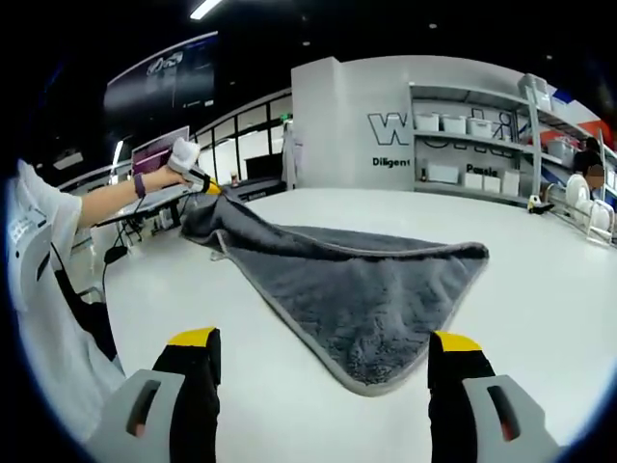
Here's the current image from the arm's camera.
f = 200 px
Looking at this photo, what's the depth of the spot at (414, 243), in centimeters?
33.2cm

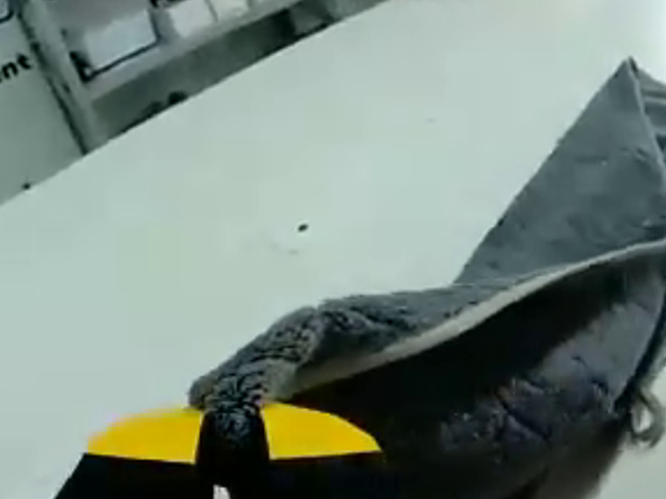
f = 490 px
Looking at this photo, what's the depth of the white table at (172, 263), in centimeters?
47.4cm

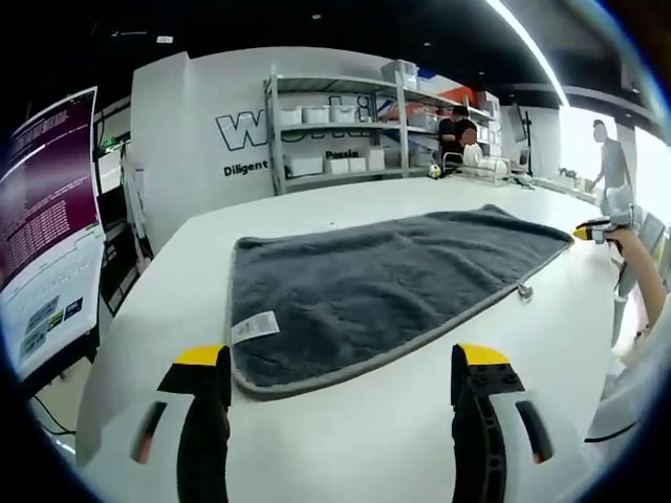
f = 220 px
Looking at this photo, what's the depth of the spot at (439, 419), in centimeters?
11.4cm

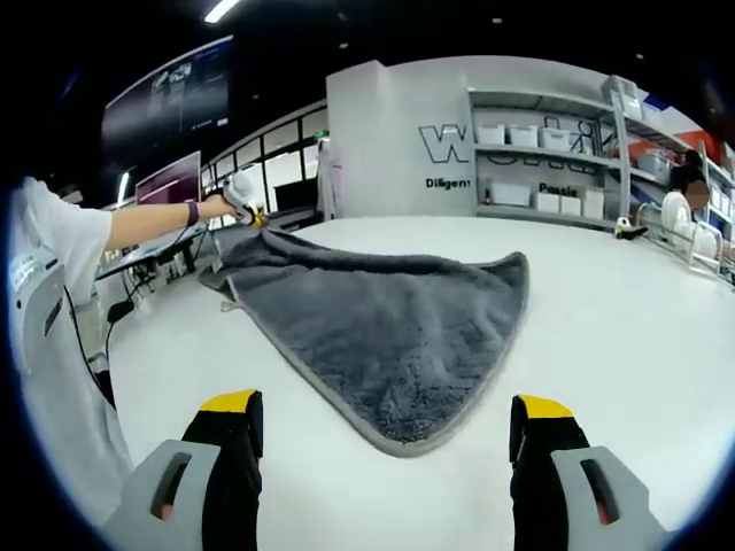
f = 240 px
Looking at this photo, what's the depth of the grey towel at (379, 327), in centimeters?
25.0cm

